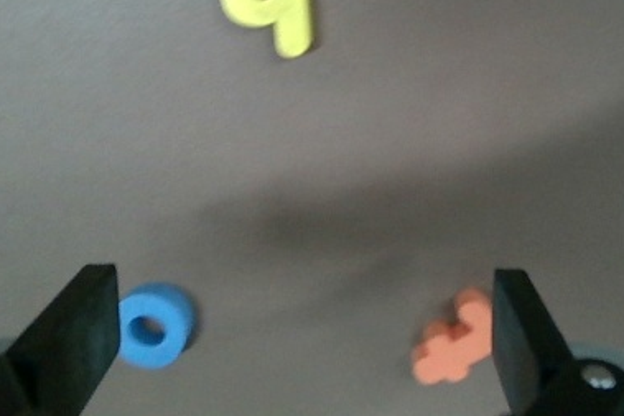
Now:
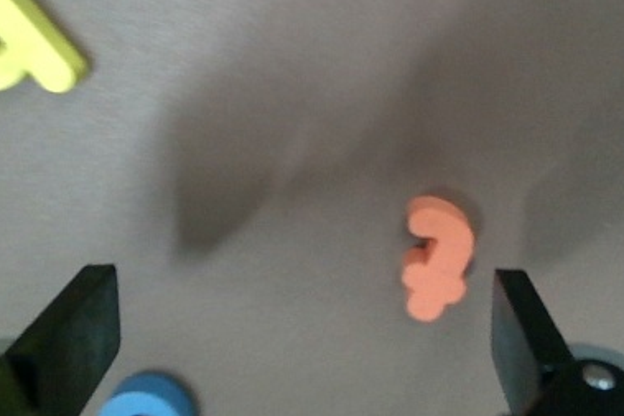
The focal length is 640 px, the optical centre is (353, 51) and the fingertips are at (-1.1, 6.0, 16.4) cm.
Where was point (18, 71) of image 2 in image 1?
[270, 20]
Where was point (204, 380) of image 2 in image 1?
[211, 303]
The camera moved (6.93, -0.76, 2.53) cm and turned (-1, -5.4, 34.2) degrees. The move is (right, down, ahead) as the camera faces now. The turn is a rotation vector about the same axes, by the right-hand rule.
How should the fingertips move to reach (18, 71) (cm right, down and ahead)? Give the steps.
Match in image 1: (270, 20)
Lens distortion: small
With the camera's turn undone = (270, 20) rotated by (1, 5.4, -34.2) degrees = (321, 44)
Parallax in x = 321 - 18 = 303 px
Pixels from centre = 321 - 353 = -32 px
Depth = (focal length * move right - pixels from centre * move ahead) / parallax = (640 * 6.93 - (-32) * 2.53) / 303 = (4435.2 - (-80.96)) / 303 = 4516.16 / 303 = 14.9 cm
Right of the camera = (x - centre x) * depth / focal length = (18 - 353) * 14.9 / 640 = -7.8 cm
Down from the camera = (y - centre y) * depth / focal length = (71 - 51) * 14.9 / 640 = 0.5 cm
From the fingertips = (right, down, depth) - fingertips = (-7.8, 0.5, 14.9) - (-1.1, 6.0, 16.4) = (-6.7, -5.5, -1.5) cm
Would closing now pinch that exact spot? no
